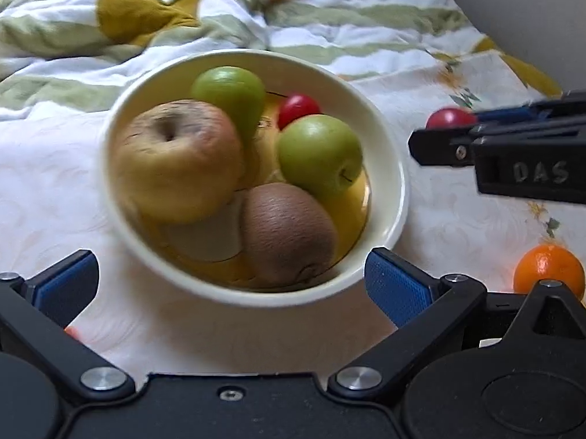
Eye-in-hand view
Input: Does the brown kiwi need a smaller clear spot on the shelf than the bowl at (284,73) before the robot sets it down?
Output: yes
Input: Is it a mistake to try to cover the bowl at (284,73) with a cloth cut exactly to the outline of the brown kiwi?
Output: yes
